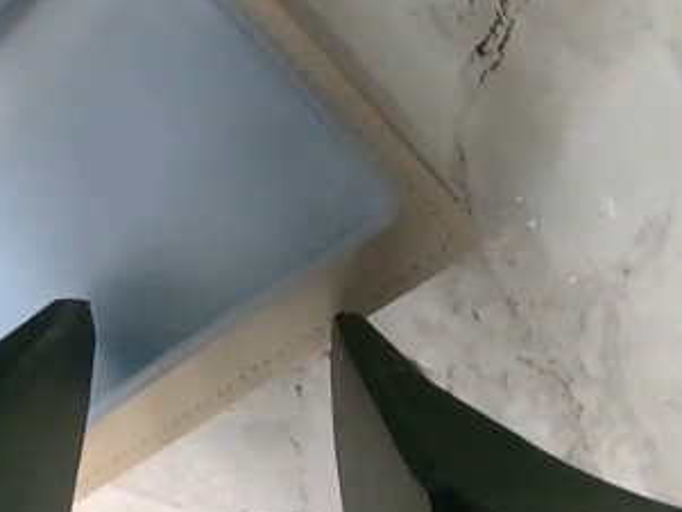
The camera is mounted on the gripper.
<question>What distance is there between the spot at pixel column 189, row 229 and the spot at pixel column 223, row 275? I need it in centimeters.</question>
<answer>Roughly 1.0 centimeters in a straight line.</answer>
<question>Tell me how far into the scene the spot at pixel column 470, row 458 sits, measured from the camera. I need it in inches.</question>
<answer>Close to 3.4 inches.</answer>
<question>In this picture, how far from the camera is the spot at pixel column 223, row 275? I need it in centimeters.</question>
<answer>It's about 15.6 centimeters away.</answer>
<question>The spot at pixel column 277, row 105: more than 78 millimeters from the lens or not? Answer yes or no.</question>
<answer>Yes</answer>
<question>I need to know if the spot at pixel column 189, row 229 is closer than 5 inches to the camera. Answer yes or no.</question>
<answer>No</answer>
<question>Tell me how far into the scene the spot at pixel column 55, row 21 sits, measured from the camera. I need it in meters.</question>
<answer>It's 0.137 meters away.</answer>
